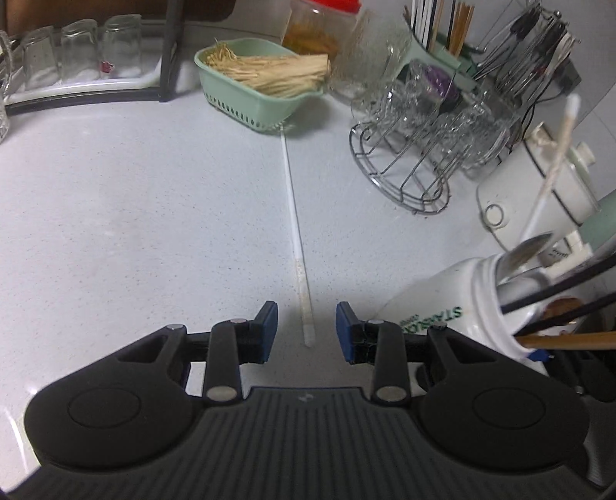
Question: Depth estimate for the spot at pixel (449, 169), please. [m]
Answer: 0.418 m.

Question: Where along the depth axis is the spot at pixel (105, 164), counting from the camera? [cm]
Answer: 22.4 cm.

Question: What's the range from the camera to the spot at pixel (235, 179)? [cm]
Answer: 26.9 cm.

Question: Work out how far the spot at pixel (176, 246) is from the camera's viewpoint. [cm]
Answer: 21.5 cm.

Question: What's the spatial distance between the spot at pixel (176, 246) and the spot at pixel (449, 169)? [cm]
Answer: 40.8 cm.

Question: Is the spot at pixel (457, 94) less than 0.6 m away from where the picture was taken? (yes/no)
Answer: Yes.

